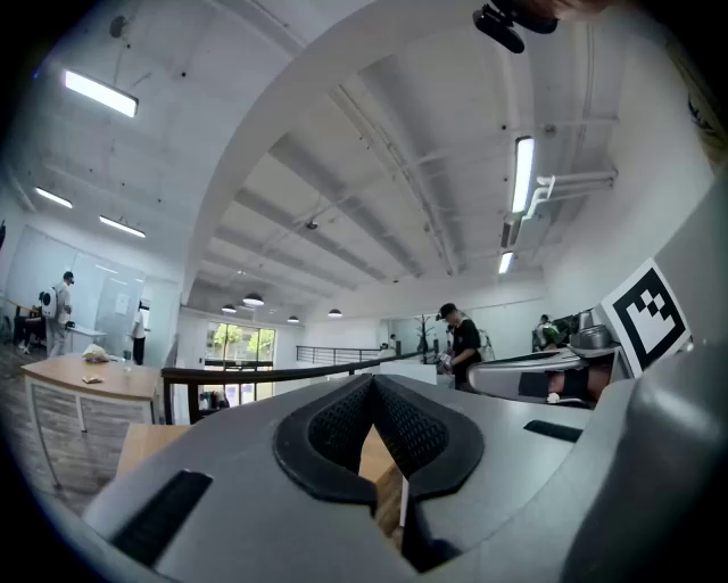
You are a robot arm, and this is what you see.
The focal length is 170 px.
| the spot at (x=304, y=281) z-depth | 609 centimetres |
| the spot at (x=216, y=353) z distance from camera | 512 centimetres |
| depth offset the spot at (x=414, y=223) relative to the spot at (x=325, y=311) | -396 centimetres |
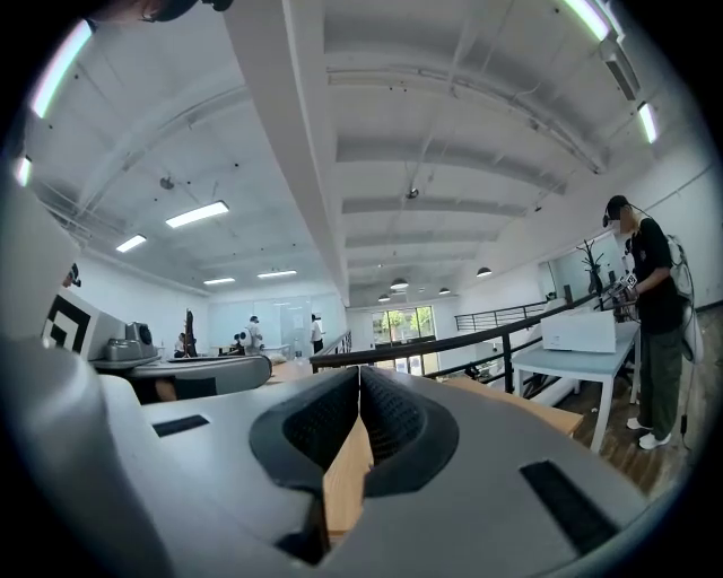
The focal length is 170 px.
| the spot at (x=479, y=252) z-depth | 567 centimetres |
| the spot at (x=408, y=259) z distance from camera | 581 centimetres |
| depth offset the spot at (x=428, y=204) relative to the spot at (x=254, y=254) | -130 centimetres |
